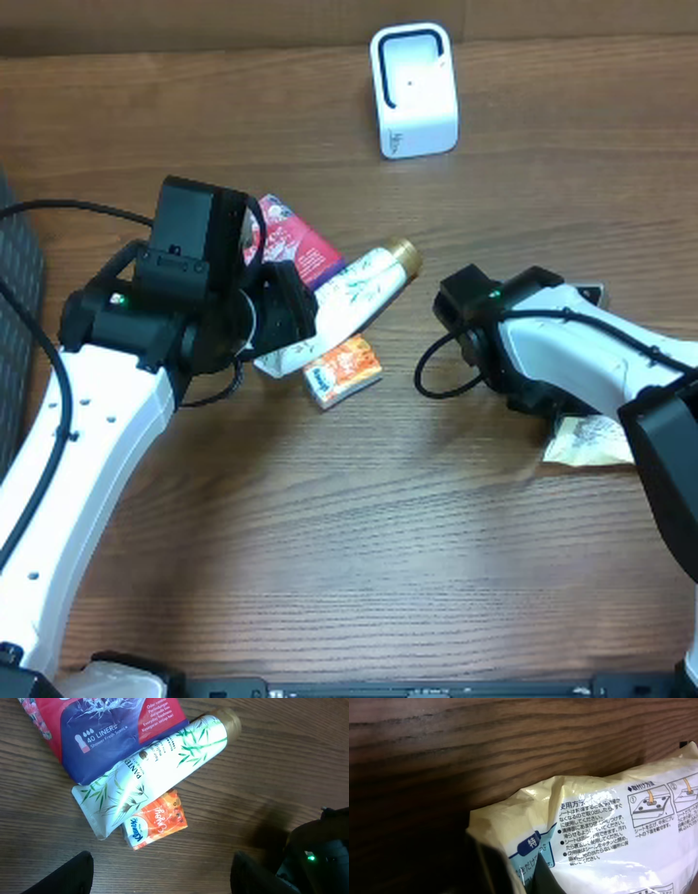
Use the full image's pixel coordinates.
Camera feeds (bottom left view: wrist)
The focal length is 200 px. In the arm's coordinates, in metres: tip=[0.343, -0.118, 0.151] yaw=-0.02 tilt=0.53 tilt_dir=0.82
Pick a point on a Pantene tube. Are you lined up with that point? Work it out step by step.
Pantene tube: pixel (152, 771)
Going straight down, the gripper lands at: (116, 818)
Gap right in the picture ~ 0.038 m
Gap up in the picture ~ 0.045 m
Picture right, in the arm's axes = (cos(yaw), sin(yaw)) = (cos(-0.02), sin(-0.02)) = (1.000, -0.020)
Picture up, in the arm's axes = (-sin(yaw), cos(yaw)) = (0.020, 1.000)
Move = gap right * picture right + gap up * picture up = 0.038 * (1.000, -0.020) + 0.045 * (0.020, 1.000) = (0.039, 0.044) m
Target = tip + move = (0.343, -0.118) + (0.039, 0.044) = (0.382, -0.074) m
Length of the move = sqrt(0.039**2 + 0.044**2) = 0.059 m
Lined up (within 0.02 m)? 0.059 >= 0.02, so no
